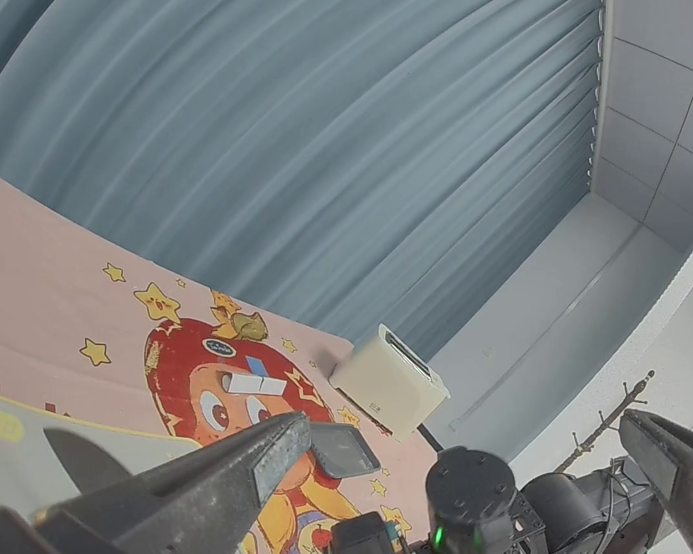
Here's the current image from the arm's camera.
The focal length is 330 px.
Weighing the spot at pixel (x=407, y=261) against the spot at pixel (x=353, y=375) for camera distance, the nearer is the spot at pixel (x=353, y=375).
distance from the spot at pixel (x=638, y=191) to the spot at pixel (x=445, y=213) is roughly 2.00 m
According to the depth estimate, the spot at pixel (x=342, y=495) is 0.47 m from the camera.
